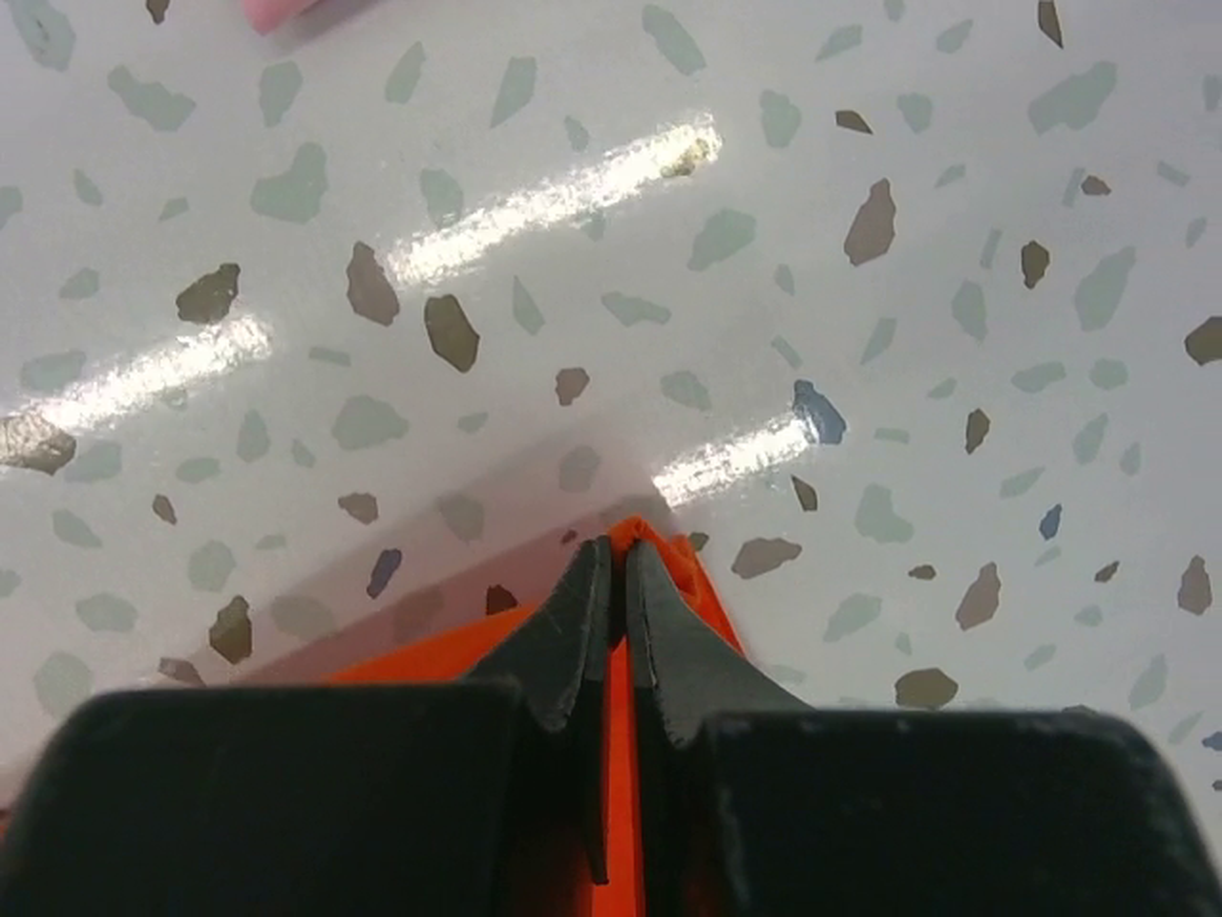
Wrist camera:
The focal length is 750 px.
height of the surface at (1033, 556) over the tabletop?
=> Its height is 0.0 centimeters.
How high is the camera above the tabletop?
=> It's 20.4 centimeters up.
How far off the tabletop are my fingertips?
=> I'd estimate 6.4 centimeters.
